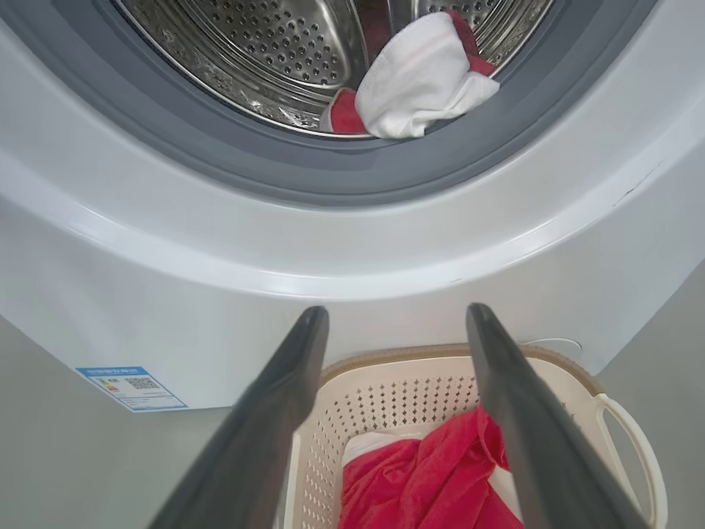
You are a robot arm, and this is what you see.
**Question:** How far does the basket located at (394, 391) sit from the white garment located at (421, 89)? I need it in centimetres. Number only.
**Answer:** 30.9

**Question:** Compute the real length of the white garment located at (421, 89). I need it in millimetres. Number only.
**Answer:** 92

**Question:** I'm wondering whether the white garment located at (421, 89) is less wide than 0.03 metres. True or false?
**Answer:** False.

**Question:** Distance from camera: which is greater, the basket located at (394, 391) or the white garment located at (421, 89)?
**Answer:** basket

